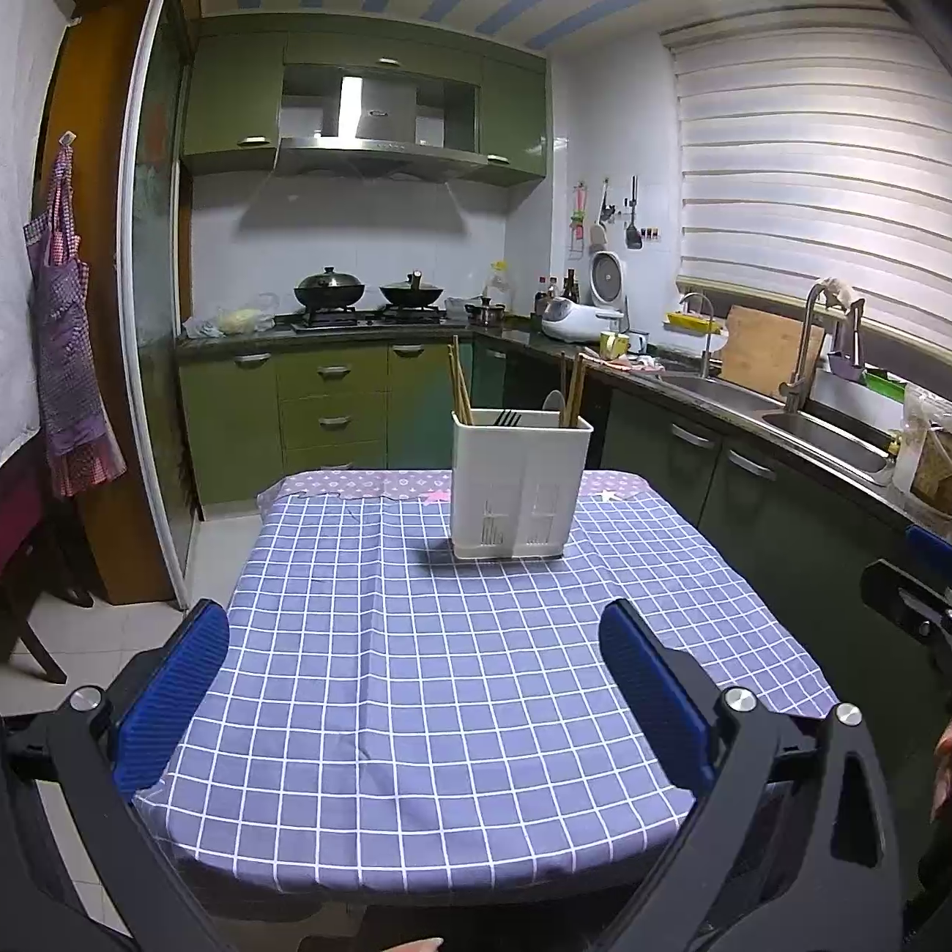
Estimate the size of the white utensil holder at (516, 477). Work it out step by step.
True size ~ 16.7 cm
Opposite edges: (518, 557), (523, 411)
Size in pixels = sqrt((523 - 518)**2 + (557 - 411)**2) = 146 px
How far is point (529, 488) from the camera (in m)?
0.469
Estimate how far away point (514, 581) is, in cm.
47.1
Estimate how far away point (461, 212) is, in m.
2.209
